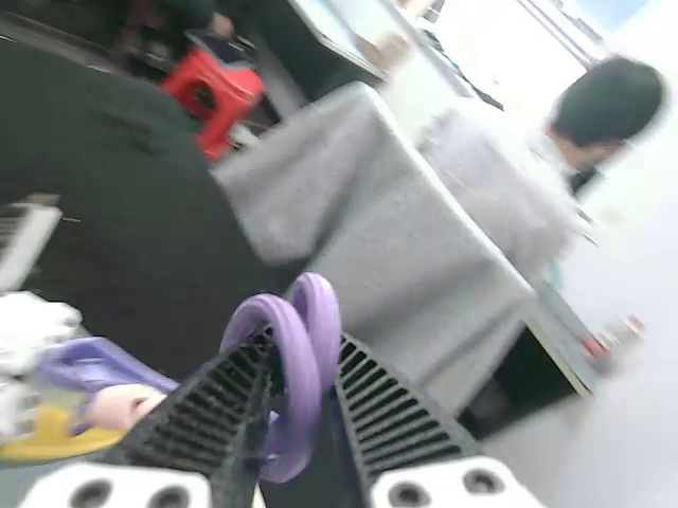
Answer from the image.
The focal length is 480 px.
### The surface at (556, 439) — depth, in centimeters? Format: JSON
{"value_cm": 167.7}

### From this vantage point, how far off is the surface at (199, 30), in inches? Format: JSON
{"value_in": 69.5}

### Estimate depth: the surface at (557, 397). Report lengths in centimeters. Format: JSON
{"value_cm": 160.1}

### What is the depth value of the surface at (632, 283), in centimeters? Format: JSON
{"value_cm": 172.5}

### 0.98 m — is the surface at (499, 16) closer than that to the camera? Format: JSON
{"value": false}

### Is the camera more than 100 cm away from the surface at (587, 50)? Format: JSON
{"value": true}

